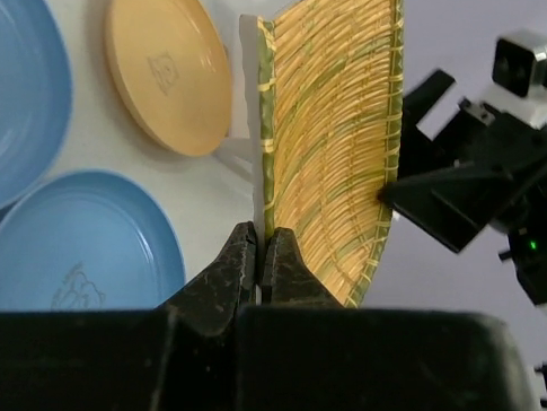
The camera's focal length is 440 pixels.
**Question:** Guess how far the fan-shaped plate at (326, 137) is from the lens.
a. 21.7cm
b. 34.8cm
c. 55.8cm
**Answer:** a. 21.7cm

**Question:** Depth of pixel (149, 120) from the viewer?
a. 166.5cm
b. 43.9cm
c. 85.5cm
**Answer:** b. 43.9cm

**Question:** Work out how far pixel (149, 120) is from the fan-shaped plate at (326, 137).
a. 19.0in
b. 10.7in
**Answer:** b. 10.7in

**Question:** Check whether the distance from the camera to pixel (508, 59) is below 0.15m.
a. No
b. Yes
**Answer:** a. No

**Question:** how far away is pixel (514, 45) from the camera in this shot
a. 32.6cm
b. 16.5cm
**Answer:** a. 32.6cm

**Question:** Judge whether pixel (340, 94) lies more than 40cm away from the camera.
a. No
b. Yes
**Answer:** a. No

